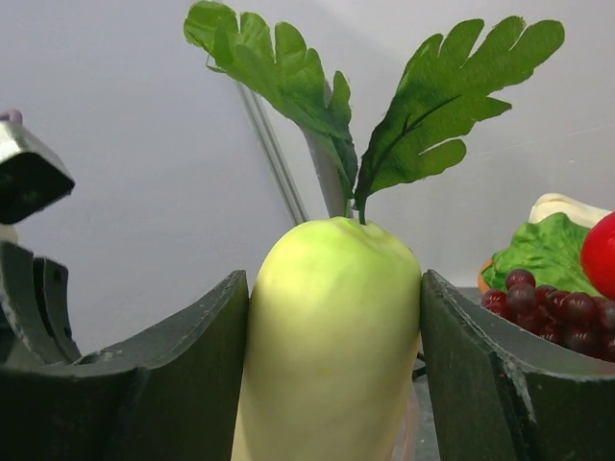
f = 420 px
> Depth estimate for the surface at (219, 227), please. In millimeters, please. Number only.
894
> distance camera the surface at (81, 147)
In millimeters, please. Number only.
737
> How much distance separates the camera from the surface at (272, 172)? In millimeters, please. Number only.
988
